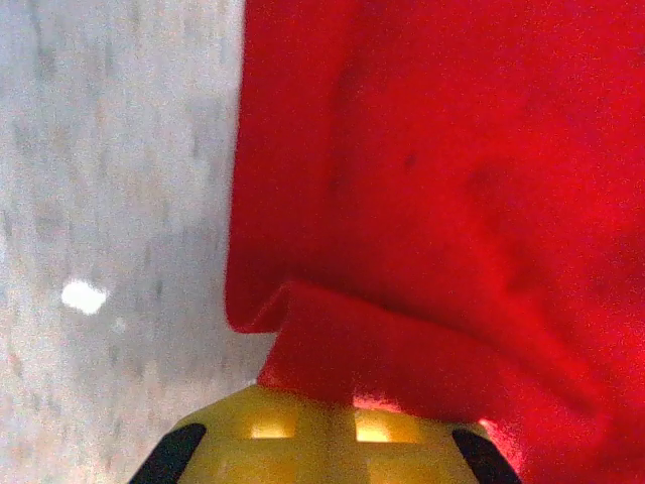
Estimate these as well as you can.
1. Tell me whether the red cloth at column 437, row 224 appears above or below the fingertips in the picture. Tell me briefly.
In the picture, the red cloth at column 437, row 224 is above the fingertips.
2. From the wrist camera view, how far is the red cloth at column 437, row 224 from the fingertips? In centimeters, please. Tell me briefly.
The red cloth at column 437, row 224 is located 4.7 cm from the end effector's fingertips.
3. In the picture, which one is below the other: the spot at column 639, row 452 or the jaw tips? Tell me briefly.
In the picture, the spot at column 639, row 452 is below the jaw tips.
